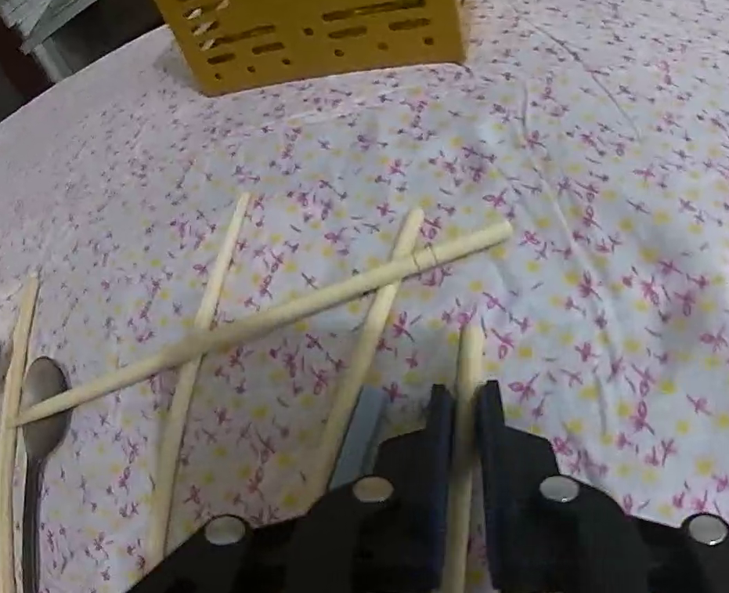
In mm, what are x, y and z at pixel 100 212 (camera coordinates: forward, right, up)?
(227, -143, 41)

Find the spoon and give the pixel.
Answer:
[45, 379]

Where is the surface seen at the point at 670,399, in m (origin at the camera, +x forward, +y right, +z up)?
(0.107, 0.079, -0.029)

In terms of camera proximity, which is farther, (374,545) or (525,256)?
(525,256)

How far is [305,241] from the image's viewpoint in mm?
172

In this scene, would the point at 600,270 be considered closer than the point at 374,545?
No

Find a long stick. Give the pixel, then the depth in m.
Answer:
(273,321), 0.159 m

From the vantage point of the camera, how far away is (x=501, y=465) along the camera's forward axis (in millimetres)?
79

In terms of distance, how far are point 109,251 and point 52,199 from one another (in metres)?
0.100

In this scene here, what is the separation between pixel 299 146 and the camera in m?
0.201

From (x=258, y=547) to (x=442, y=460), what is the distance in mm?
36

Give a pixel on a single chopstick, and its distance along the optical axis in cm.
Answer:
(467, 374), 12.6 cm

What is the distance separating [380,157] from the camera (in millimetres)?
183

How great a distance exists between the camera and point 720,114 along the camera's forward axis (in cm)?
14.4

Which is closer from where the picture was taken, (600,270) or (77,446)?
(600,270)

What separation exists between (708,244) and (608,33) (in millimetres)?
131

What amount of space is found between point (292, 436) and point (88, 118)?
29.8cm

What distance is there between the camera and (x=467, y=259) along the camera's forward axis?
0.148m

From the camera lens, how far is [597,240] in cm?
13.7

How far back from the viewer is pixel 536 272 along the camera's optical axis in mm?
138
